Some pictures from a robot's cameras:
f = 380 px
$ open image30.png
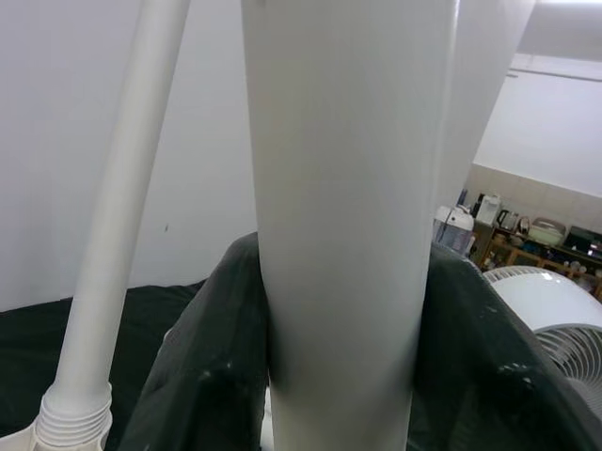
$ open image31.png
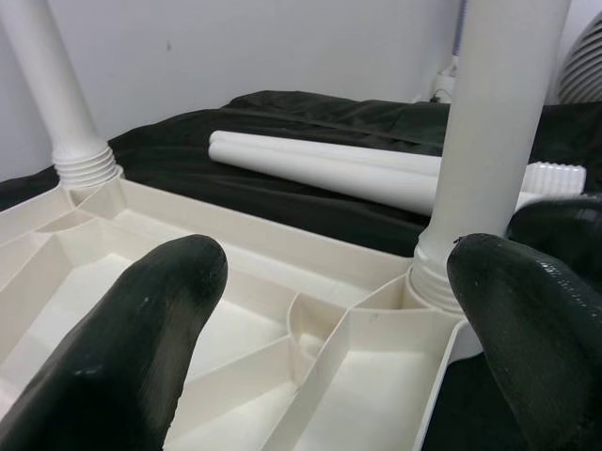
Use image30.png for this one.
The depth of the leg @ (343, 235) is 6 cm.
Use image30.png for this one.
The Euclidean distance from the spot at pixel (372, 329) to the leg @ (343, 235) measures 2 cm.
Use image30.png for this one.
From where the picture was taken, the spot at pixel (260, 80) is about 6 cm away.
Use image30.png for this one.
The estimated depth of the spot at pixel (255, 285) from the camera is 7 cm.
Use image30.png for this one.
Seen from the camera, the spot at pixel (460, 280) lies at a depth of 7 cm.
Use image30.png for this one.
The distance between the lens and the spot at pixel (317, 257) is 6 cm.
